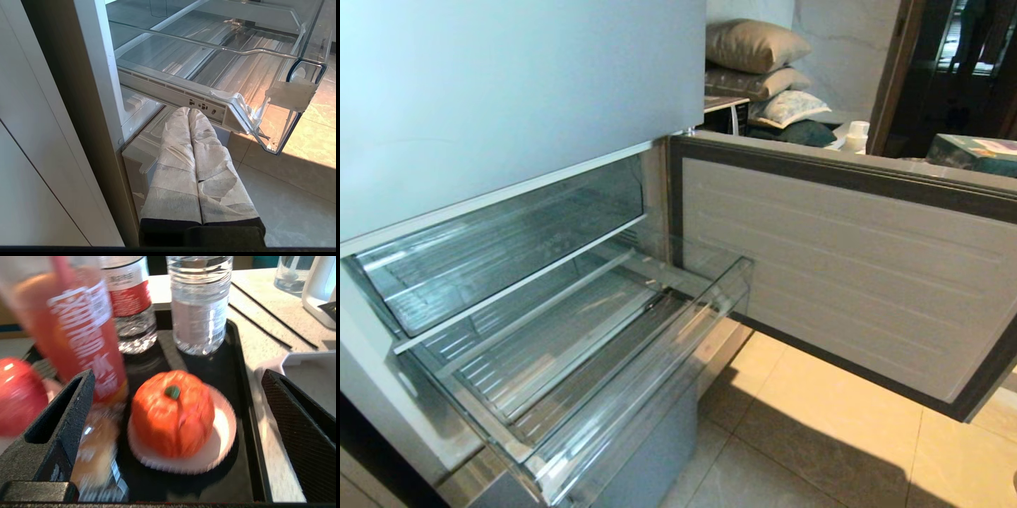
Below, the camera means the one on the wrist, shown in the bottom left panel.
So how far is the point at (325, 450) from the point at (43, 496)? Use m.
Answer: about 0.086 m
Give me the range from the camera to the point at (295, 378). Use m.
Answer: about 0.249 m
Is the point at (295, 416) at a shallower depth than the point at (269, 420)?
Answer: yes
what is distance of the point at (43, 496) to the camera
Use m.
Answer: about 0.055 m
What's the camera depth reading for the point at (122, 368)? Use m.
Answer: about 0.238 m
